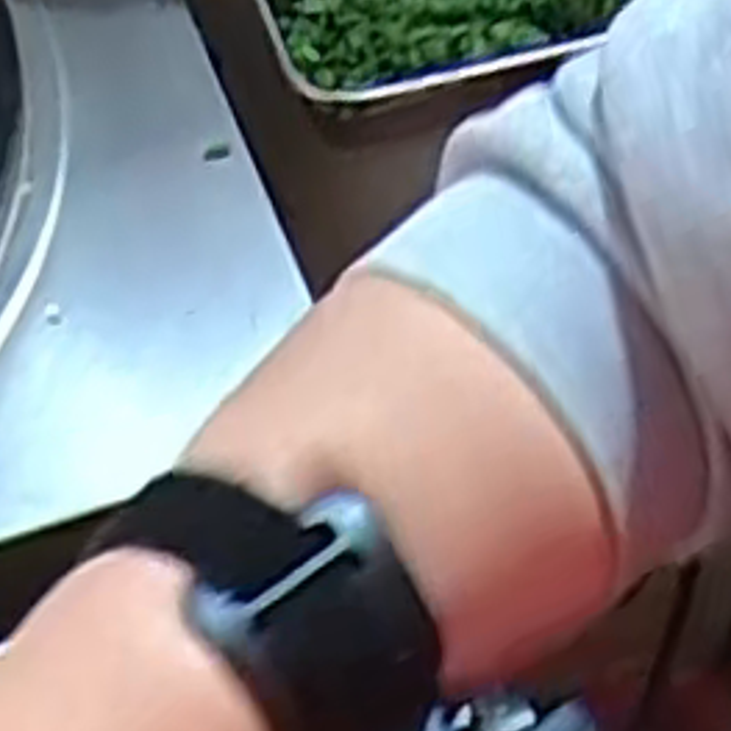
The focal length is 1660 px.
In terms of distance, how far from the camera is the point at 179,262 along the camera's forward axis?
604mm

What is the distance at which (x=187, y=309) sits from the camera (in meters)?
0.596

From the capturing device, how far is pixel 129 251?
0.608 metres

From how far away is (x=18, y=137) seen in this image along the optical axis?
24.22 inches

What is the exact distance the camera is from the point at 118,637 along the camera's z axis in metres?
0.273

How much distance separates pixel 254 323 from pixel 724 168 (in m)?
0.326

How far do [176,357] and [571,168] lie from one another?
0.295 meters

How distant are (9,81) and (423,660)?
39.5 centimetres

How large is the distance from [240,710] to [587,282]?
10.0 cm

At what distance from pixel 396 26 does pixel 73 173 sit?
0.156m

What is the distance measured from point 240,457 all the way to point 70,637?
0.144ft

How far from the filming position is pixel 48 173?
61.8 centimetres

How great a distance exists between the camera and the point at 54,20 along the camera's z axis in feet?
2.192

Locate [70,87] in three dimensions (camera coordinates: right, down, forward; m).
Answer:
(-0.115, -0.108, 0.637)

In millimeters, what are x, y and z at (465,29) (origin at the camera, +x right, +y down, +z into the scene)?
(41, -139, 680)

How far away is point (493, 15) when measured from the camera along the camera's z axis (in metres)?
0.689

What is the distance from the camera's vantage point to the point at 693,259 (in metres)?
0.294

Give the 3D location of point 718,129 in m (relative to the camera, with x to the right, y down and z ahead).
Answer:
(0.062, -0.042, 0.293)
